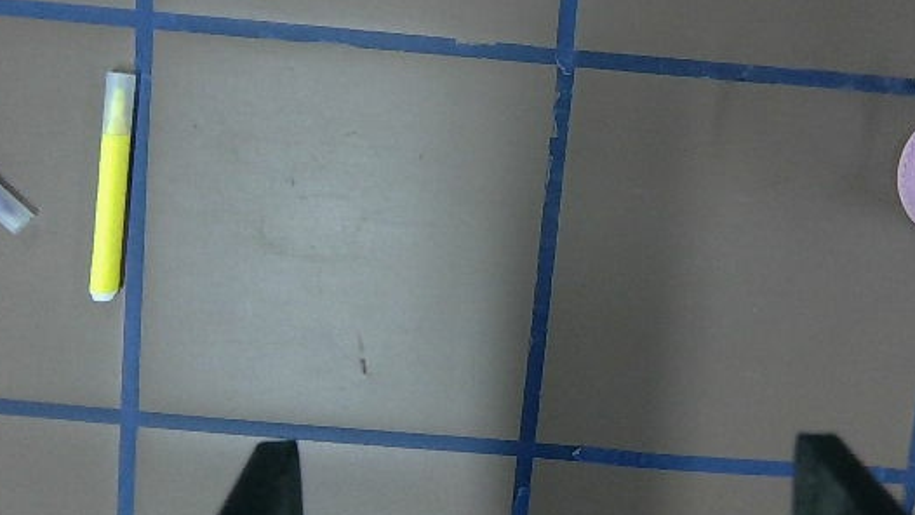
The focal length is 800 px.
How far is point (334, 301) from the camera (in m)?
0.484
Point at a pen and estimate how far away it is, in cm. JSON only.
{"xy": [105, 270], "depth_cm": 47.2}
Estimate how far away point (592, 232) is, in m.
0.479
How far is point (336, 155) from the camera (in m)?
0.471
